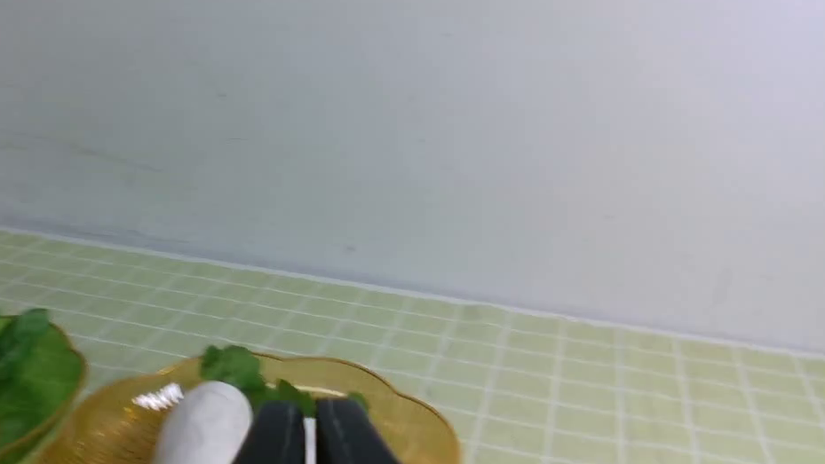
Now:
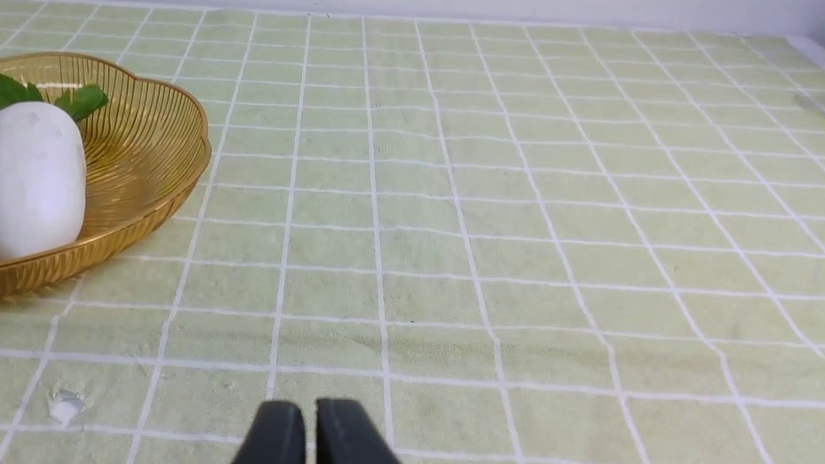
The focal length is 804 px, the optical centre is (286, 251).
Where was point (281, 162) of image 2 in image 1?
out of view
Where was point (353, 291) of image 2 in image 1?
out of view
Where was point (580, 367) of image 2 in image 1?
out of view
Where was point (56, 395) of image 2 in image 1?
out of view
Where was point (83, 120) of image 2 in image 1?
hidden
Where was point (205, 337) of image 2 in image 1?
out of view
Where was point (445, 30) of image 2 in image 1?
[707, 352]
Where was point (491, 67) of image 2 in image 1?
[758, 406]
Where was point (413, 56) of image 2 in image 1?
[671, 381]
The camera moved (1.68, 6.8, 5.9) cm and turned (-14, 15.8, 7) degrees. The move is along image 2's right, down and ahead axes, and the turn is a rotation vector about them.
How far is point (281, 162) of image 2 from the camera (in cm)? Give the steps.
In image 1: out of view, so can't triangulate
Estimated depth ≈ 49.7 cm
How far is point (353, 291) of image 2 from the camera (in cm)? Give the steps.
In image 1: out of view, so can't triangulate
Estimated depth ≈ 38.9 cm
